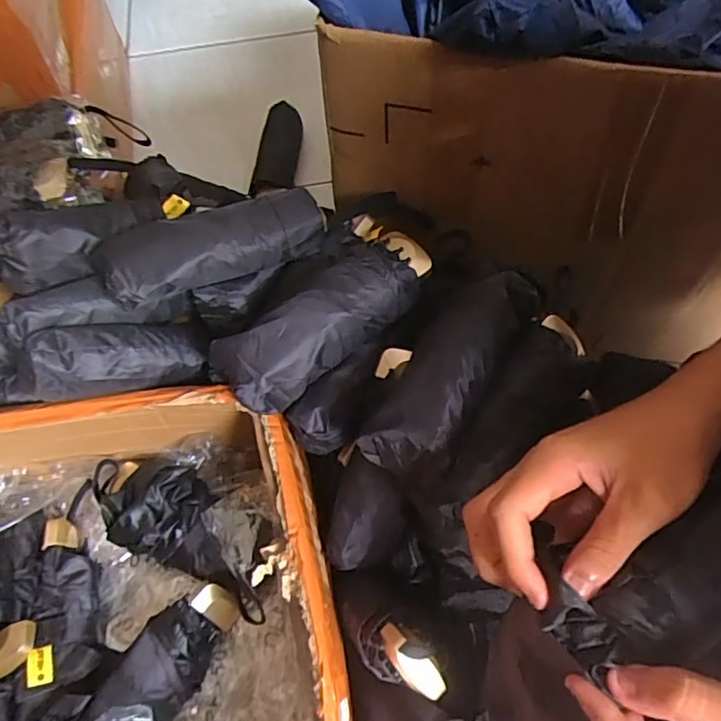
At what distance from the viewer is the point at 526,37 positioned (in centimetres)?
32.1

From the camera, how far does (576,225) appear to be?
1.462 feet

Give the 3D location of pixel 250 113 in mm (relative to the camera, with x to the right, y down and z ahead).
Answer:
(-177, -397, 884)

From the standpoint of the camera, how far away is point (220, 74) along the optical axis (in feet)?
2.968

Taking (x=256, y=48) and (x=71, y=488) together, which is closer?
(x=71, y=488)

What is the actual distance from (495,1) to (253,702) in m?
0.520

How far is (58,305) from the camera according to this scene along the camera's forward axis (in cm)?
39.9

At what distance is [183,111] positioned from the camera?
86.1 cm

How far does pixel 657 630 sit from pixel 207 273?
0.347 metres

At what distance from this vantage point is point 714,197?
0.394 meters

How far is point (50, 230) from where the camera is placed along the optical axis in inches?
16.10

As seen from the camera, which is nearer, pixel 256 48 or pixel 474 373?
pixel 474 373

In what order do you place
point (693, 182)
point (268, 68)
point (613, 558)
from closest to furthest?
point (613, 558) < point (693, 182) < point (268, 68)

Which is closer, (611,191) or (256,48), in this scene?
(611,191)

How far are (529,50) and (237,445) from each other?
0.405 metres

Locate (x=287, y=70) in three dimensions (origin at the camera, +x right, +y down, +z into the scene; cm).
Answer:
(-12.4, -48.9, 92.8)

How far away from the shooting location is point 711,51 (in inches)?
14.38

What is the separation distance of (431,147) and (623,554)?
1.030 ft

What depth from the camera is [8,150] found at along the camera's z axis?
0.439 meters

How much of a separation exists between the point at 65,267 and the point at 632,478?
40.9 cm

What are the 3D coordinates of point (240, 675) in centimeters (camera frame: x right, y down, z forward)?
(-10.2, 26.6, 46.5)

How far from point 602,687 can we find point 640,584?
0.154ft

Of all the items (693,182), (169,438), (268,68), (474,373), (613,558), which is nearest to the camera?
(613,558)
